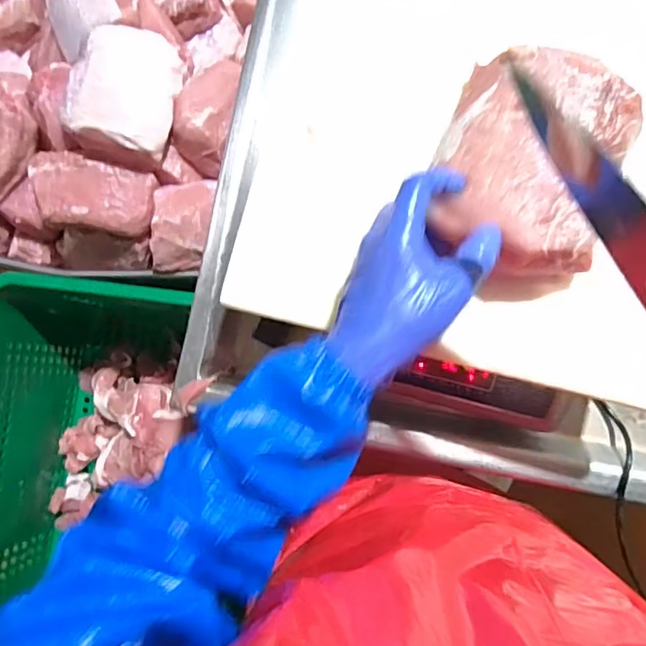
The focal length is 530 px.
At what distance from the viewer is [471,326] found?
40.5 cm

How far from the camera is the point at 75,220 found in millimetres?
670

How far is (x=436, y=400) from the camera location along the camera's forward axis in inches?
20.69

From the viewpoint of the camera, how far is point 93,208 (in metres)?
0.669

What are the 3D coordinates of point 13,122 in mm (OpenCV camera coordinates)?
(-390, -253, 669)

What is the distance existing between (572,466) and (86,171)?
0.645 meters

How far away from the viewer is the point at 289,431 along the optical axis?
0.319m

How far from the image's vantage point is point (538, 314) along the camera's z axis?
403 mm

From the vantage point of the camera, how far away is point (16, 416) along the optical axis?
747mm

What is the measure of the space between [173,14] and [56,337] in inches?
19.55

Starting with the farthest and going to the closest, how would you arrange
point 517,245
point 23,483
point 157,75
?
point 23,483, point 157,75, point 517,245

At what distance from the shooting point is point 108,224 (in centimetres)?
67.4

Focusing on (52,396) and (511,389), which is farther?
(52,396)

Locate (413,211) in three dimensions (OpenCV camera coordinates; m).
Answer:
(0.059, -0.074, 0.349)

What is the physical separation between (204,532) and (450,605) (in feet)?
0.489

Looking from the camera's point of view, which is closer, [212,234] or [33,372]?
[212,234]

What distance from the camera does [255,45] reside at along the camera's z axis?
579 millimetres

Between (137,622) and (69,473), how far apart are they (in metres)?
0.704

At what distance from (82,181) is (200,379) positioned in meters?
0.318

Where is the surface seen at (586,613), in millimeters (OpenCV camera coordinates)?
(126, 139, 254)

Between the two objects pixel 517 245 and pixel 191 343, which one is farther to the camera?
pixel 191 343

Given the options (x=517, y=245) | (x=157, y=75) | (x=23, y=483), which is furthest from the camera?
(x=23, y=483)

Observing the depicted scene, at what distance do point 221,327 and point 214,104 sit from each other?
12.04 inches
